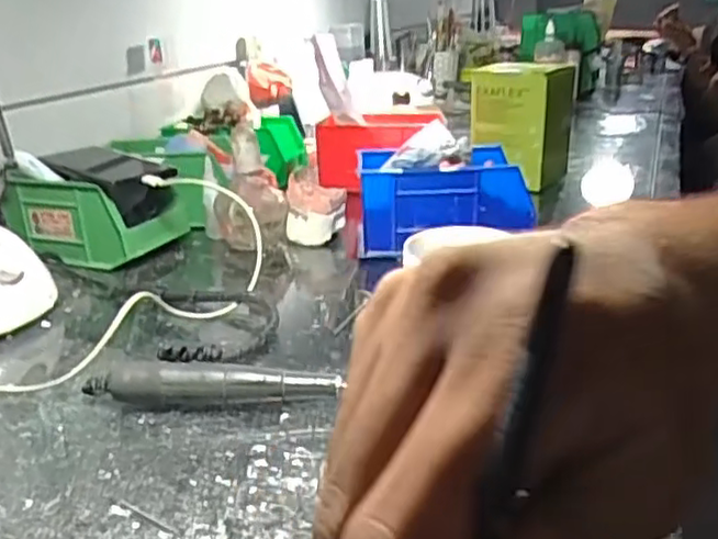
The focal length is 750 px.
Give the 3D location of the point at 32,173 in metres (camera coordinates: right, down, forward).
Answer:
(-0.324, -0.094, 0.739)

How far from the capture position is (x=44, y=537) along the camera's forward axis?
0.36 meters

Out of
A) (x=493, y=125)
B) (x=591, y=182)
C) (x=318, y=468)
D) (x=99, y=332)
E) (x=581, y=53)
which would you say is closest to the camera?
(x=318, y=468)

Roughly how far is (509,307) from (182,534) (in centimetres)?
28.2

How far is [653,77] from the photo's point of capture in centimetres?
191.6

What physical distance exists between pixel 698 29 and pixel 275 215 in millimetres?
1744

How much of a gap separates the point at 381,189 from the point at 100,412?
1.127 ft

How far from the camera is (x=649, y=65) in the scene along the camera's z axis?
198.4 cm

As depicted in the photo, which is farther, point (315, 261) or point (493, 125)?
point (493, 125)

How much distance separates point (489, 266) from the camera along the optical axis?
0.14 meters

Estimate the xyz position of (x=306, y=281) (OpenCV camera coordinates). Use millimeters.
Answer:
(-56, 13, 790)

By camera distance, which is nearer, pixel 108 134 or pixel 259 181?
pixel 259 181

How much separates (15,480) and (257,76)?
0.81m

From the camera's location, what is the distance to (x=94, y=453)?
42.9 cm

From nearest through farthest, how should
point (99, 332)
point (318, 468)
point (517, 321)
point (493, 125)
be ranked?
point (517, 321) → point (318, 468) → point (99, 332) → point (493, 125)

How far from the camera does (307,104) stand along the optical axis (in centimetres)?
148.6

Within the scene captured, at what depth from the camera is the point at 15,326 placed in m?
0.59

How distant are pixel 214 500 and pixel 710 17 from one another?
211.1cm

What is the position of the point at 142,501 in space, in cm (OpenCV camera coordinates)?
(-11.5, 12.3, 38.4)

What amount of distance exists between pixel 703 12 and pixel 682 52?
0.11m

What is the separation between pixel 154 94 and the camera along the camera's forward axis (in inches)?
40.43

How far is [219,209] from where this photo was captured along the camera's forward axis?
2.527 ft
